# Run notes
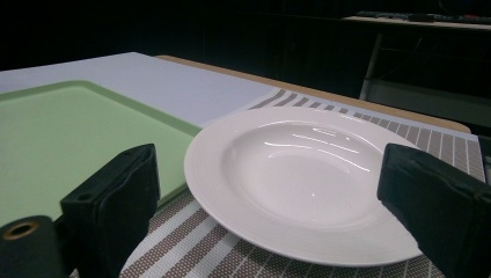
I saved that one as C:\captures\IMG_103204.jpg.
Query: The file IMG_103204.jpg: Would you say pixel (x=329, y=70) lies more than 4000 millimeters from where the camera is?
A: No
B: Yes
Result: A
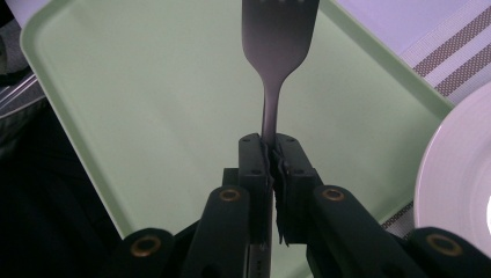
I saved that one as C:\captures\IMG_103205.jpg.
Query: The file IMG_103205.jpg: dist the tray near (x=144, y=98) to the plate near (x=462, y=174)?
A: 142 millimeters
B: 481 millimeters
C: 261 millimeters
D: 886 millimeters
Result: C
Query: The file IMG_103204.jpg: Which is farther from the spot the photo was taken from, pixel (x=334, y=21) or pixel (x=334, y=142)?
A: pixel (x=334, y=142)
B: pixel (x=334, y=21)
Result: B
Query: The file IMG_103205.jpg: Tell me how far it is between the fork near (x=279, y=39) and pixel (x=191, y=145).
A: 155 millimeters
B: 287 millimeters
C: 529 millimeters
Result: A
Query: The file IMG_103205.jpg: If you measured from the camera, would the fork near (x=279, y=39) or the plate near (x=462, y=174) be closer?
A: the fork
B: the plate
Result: A
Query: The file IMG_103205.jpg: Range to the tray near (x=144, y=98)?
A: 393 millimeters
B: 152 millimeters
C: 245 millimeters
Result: C
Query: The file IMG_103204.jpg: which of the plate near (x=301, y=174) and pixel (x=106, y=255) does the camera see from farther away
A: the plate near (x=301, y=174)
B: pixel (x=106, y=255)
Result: A
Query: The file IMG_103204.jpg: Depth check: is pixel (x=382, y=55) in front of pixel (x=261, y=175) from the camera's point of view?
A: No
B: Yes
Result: A
